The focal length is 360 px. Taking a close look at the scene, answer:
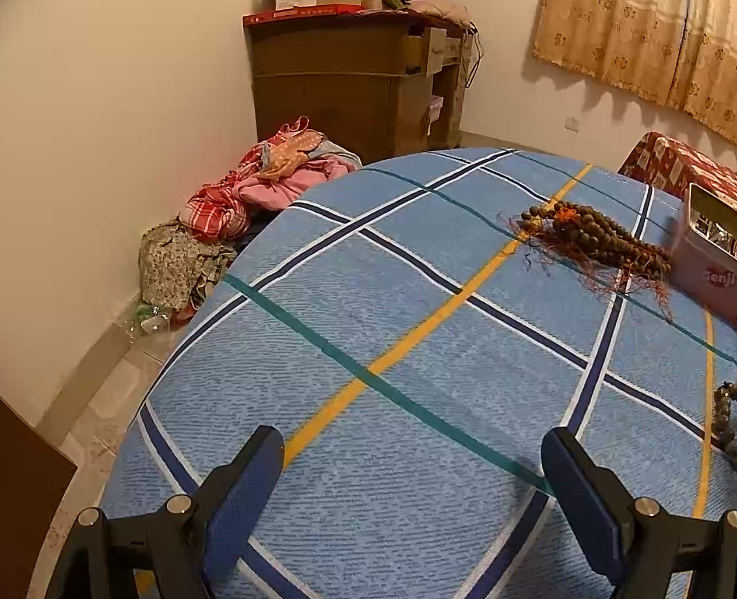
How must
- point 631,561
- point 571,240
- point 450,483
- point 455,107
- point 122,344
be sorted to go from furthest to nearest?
1. point 455,107
2. point 122,344
3. point 571,240
4. point 450,483
5. point 631,561

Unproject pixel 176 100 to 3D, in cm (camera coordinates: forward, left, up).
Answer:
(84.2, 59.0, 60.4)

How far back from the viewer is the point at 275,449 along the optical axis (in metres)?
0.103

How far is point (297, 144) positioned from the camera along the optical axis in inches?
40.71

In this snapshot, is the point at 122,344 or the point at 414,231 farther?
the point at 122,344

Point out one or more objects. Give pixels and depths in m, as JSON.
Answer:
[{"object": "wooden cabinet", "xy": [350, 81], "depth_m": 0.998}, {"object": "blue plaid bedspread", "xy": [408, 338], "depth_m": 0.157}]

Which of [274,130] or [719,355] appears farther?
[274,130]

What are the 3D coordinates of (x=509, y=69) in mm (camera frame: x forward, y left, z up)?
(1658, -759, 1364)

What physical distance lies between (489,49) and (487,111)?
1.358 ft

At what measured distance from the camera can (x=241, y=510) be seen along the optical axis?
77 mm

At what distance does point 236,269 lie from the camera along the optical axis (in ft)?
0.634

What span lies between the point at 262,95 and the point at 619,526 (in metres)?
1.425

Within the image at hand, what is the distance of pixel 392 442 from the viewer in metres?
0.117

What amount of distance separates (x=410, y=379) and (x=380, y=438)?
1.17 inches

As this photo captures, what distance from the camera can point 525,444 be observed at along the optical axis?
0.388ft

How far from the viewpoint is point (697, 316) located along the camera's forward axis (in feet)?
0.575

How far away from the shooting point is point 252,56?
1.033m

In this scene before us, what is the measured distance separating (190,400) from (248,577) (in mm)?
73
